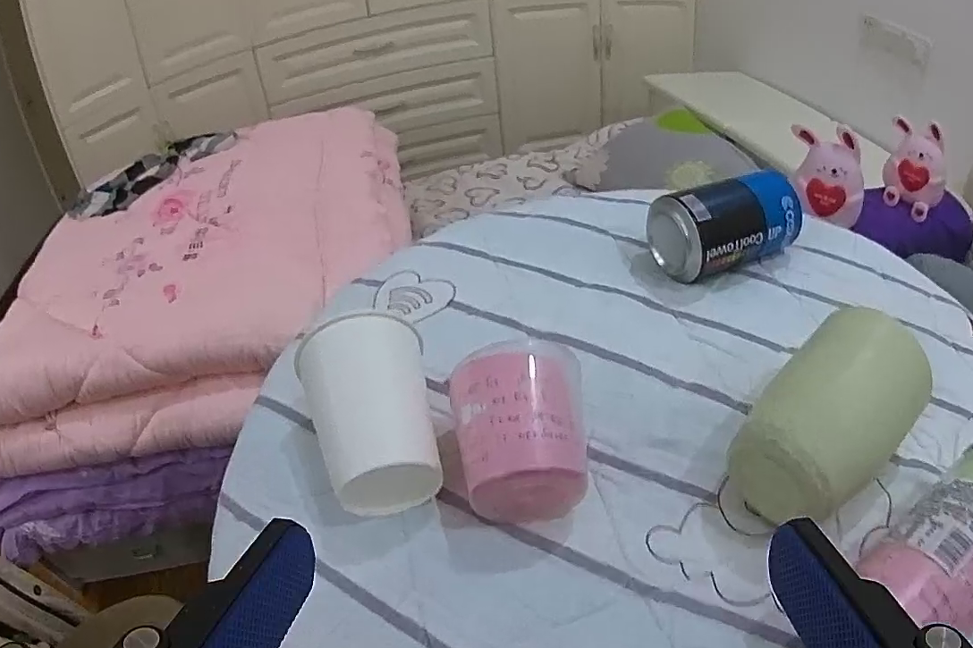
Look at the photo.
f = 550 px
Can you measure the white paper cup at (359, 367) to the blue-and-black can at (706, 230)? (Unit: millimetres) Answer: approximately 237 mm
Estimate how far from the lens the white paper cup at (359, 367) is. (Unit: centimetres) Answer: approximately 25.5 cm
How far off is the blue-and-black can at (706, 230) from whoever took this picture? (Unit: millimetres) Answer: approximately 348 mm
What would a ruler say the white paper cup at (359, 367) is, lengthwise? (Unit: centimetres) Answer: approximately 10.2 cm
